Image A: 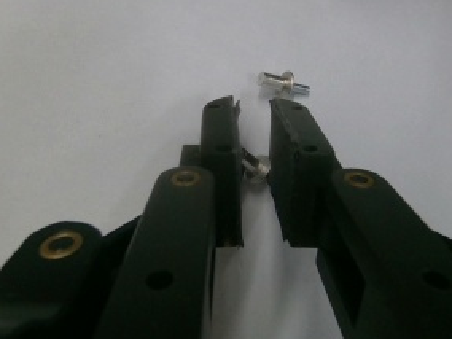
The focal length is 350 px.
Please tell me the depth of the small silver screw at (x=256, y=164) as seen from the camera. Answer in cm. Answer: 9.9 cm
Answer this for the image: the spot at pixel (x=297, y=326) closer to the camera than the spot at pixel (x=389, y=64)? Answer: yep
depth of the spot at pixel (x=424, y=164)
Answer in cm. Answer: 11.3 cm
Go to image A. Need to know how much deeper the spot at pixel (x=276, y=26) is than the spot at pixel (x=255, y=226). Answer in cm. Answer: 2.2 cm
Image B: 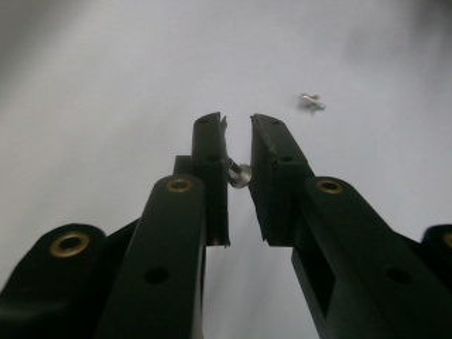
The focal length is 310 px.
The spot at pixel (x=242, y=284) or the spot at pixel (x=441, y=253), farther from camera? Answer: the spot at pixel (x=242, y=284)
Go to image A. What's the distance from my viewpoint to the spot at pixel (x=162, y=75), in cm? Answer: 11.7 cm
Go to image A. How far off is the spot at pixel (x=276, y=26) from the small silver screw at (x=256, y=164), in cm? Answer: 5.8 cm
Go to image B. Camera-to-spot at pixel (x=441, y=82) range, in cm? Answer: 22.6 cm
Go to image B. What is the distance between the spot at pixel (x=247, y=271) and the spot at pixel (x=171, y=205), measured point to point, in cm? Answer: 9.0 cm
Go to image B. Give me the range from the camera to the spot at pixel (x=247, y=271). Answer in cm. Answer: 14.9 cm
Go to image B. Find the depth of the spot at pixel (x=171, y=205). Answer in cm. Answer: 7.2 cm
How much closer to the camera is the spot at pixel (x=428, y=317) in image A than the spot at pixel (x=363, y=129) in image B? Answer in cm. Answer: 14.7 cm
